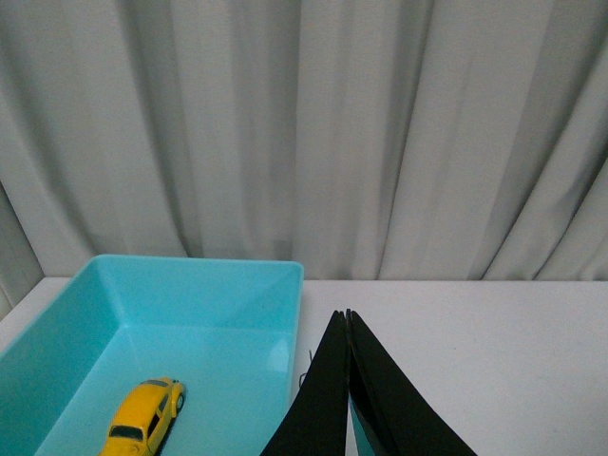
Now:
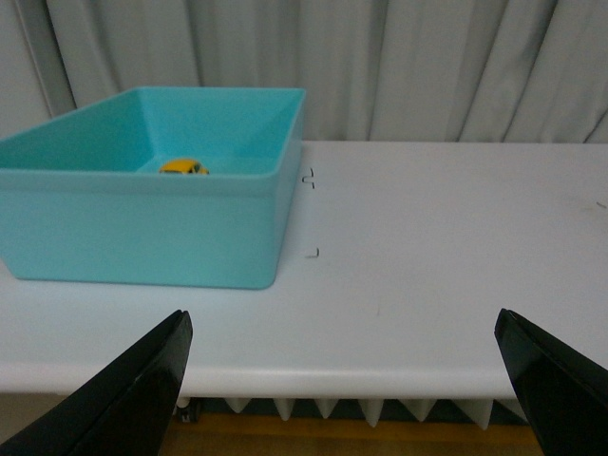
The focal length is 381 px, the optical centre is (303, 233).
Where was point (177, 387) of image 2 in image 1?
on the gripper
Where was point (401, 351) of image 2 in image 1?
hidden
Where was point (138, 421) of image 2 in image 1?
on the gripper
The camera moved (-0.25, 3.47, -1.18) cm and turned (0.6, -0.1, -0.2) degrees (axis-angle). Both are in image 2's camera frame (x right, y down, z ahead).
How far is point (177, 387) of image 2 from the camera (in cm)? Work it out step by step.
In image 1: it moves with the camera, so can't triangulate
Depth ≈ 9.0 cm
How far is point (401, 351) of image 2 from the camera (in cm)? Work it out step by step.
In image 1: hidden, so can't triangulate
Depth ≈ 28.0 cm
